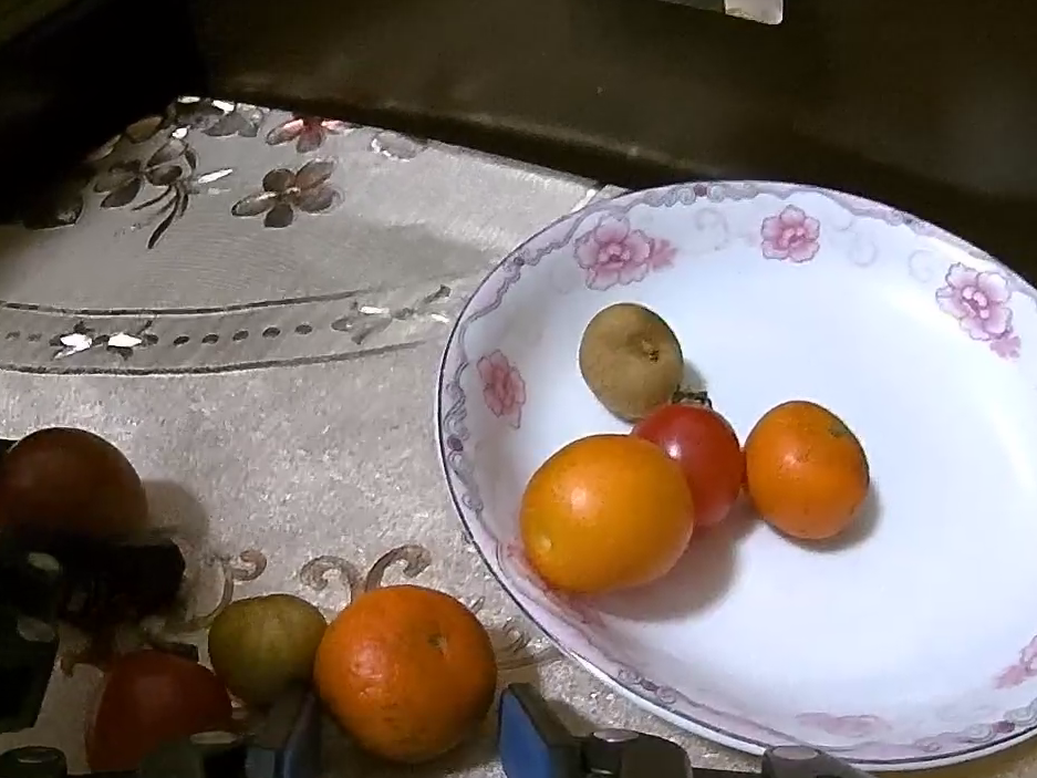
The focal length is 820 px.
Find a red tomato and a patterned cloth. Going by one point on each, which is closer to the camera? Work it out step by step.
Red tomato: at (695, 435), depth ≈ 16.8 cm
Patterned cloth: at (240, 290), depth ≈ 26.9 cm
Compare the depths: 16.8 < 26.9
Closer: red tomato
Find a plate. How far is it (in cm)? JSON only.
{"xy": [984, 590], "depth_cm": 15.7}
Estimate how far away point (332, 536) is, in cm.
20.3
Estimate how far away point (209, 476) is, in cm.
21.8
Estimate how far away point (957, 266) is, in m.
0.20
